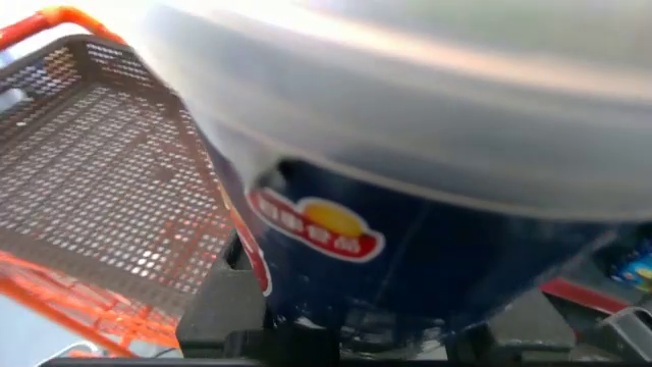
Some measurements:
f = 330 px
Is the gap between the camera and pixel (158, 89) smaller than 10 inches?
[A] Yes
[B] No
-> [B] No
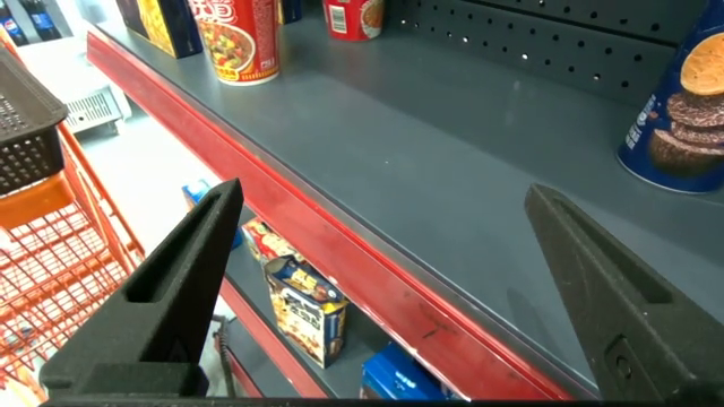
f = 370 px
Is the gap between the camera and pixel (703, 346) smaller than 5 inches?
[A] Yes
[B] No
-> [A] Yes
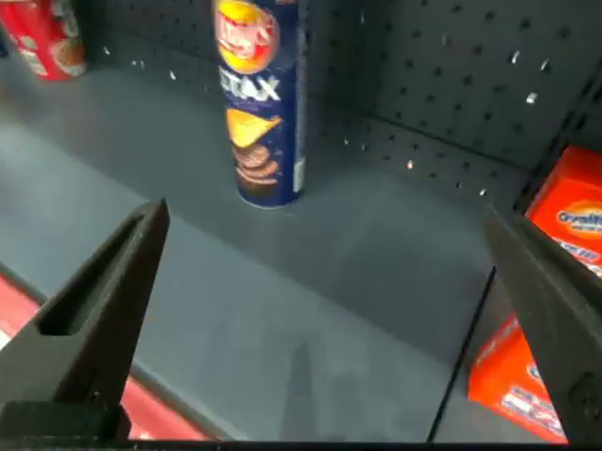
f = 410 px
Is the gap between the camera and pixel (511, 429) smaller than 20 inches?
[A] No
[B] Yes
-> [B] Yes
